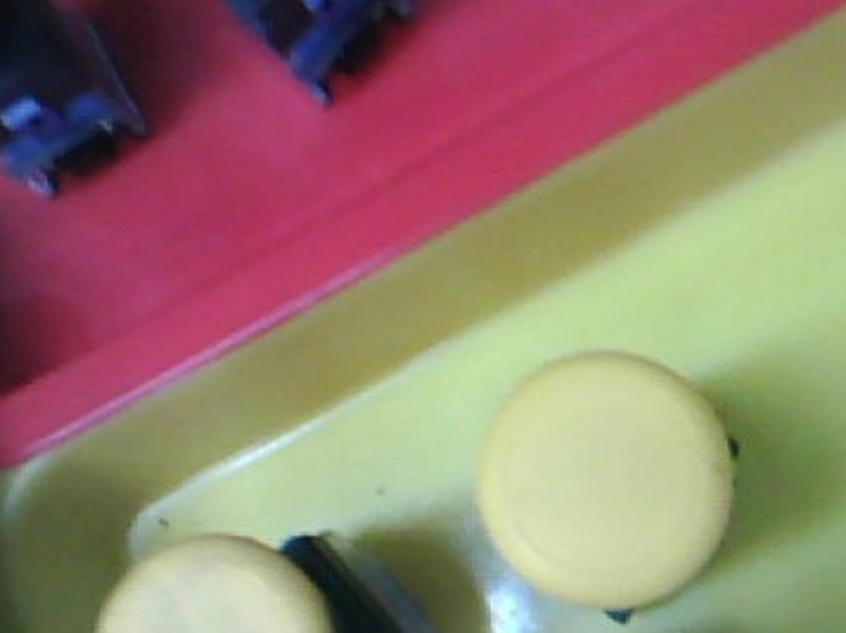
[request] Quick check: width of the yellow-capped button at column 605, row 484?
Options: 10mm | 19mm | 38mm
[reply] 38mm
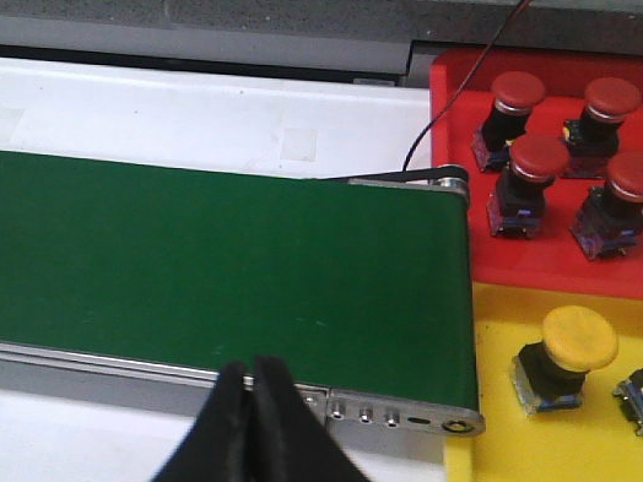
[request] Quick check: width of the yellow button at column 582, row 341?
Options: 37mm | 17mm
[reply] 37mm
